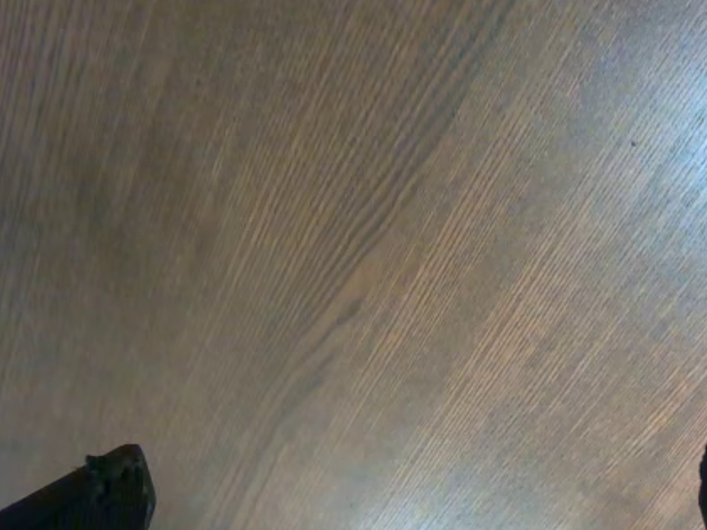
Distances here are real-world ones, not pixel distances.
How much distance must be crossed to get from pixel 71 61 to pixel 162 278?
4.53 inches

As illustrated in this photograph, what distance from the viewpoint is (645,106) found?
0.808ft

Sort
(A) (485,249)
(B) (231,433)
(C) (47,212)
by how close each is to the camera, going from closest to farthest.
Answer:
(A) (485,249), (C) (47,212), (B) (231,433)

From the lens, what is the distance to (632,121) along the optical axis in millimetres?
250

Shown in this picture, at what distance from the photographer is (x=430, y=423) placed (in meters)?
0.320

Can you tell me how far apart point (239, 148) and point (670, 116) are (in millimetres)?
211

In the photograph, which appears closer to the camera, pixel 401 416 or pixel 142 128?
pixel 142 128

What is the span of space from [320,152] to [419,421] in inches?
6.51

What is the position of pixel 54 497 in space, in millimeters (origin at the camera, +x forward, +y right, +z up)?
(80, -42, -33)

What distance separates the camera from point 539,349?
0.295 m

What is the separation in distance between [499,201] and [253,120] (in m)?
0.128

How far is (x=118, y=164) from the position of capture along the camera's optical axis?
29.4 cm

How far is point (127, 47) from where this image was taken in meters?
0.274

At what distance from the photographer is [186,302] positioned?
12.42 inches

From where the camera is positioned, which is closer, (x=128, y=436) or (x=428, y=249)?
(x=428, y=249)

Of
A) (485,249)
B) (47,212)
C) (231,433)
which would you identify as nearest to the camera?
(485,249)

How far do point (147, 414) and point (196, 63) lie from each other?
0.683 ft

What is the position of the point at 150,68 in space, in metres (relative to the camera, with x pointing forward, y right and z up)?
(0.276, -0.097, 0.095)

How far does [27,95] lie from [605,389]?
0.342 meters

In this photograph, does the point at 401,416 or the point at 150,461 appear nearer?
the point at 401,416

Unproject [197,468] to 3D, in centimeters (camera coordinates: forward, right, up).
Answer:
(35.5, -9.7, -12.9)

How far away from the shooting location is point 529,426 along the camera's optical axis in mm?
312

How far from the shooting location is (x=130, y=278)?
315 mm
